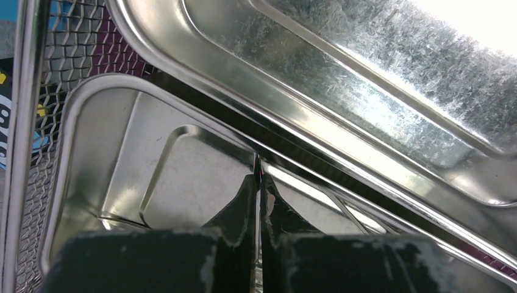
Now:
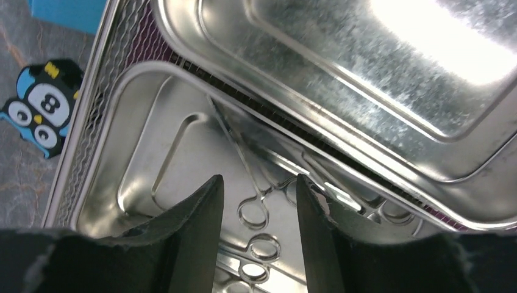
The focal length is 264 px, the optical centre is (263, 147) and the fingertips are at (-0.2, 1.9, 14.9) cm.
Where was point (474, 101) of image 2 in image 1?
out of view
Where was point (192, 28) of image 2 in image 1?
[171, 18]
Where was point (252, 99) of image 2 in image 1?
[249, 119]
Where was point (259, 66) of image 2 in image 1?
[263, 67]
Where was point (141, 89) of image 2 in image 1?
[108, 105]
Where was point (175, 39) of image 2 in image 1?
[143, 42]
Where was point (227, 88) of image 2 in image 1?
[216, 105]
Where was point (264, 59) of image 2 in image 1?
[270, 57]
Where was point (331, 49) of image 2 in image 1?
[362, 42]
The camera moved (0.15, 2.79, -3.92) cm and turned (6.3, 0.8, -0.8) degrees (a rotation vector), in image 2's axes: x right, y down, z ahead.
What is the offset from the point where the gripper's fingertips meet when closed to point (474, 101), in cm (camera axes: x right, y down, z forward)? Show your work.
Same point in image 1: out of view, so can't triangulate
Estimated depth ≈ 17.0 cm
Right of the camera ≈ 13.8 cm
Down from the camera ≈ -3.0 cm
From the fingertips = (right, down, depth) - fingertips = (13.8, -3.0, 17.0) - (-0.2, 1.9, 14.9) = (14.0, -4.9, 2.1) cm
Is that point where the fingertips would close? no
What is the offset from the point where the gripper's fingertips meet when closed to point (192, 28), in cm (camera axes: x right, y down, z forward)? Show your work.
Same point in image 1: (171, 18)
Lens distortion: small
With the camera's turn undone = (171, 18) rotated by (-6.3, -0.8, 0.8) degrees = (173, 51)
Parallax in y = 51 - 28 = 23 px
Pixels from centre = 51 - 147 = -96 px
Depth = (focal length · move down - pixels from centre · move ahead) / parallax = (264 · 2.79 - (-96) · (-3.92)) / 23 = (736.56 - 376.32) / 23 = 360.24 / 23 = 15.7 cm
Right of the camera = (x - centre x) · depth / focal length = (192 - 263) · 15.7 / 264 = -4.2 cm
Down from the camera = (y - centre y) · depth / focal length = (28 - 147) · 15.7 / 264 = -7.1 cm
From the fingertips = (right, down, depth) - fingertips = (-4.2, -7.1, 15.7) - (-0.2, 1.9, 14.9) = (-4.0, -9.0, 0.8) cm
Is that point where the fingertips would close? no
